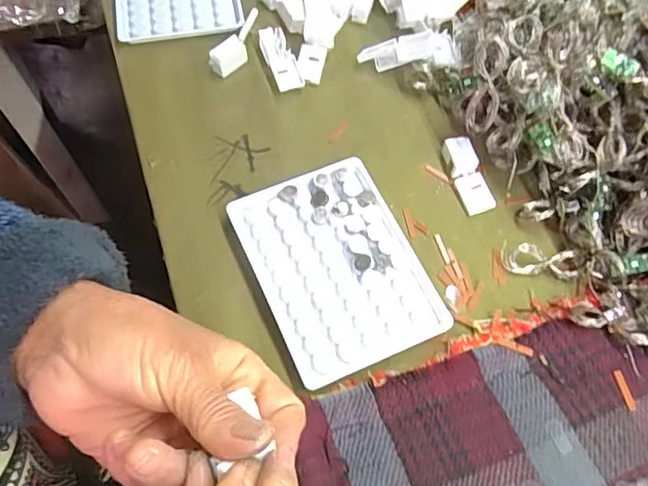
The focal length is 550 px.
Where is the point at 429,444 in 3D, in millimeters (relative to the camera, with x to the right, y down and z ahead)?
(55, 106, 282)

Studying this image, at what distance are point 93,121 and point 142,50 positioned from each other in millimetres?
830

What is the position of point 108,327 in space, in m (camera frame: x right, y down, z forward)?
(-0.090, 0.035, 0.230)

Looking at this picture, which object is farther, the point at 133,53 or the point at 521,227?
the point at 133,53

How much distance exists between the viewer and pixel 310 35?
0.412 meters

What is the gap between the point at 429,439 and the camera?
284mm

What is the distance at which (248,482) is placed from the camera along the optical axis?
19.7 cm

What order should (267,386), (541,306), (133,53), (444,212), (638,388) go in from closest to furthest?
(267,386) < (638,388) < (541,306) < (444,212) < (133,53)

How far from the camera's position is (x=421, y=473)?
0.276 meters

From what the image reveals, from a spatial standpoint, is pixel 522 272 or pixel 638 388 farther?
pixel 522 272

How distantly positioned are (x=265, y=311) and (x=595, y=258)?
20.4 cm

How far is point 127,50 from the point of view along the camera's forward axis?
42.1 centimetres

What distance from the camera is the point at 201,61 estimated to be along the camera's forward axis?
16.22 inches

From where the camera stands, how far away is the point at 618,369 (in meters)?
0.301

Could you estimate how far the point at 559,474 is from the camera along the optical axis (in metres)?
0.274

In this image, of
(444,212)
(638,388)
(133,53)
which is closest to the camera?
(638,388)

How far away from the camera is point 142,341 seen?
22.7 centimetres

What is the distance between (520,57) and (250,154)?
18.4 cm

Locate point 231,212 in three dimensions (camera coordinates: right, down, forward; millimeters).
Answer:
(-59, -19, 353)

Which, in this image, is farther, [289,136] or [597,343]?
[289,136]

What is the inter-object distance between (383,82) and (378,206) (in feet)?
0.370

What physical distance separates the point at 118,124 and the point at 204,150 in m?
1.027

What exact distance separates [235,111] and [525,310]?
0.780 ft
